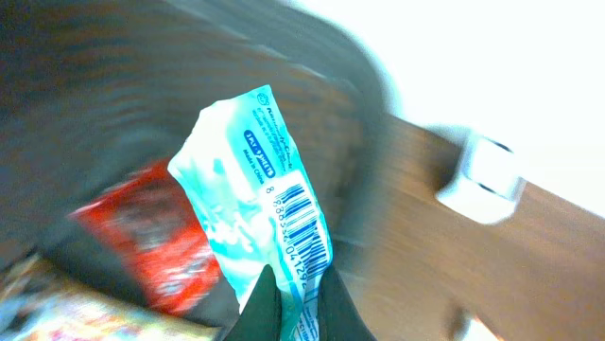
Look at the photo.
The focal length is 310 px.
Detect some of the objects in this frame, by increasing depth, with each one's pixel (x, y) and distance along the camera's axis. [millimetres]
1. colorful snack package: [38, 301]; 320 mm
2. red plastic packet: [147, 219]; 381 mm
3. white plastic object: [486, 187]; 502 mm

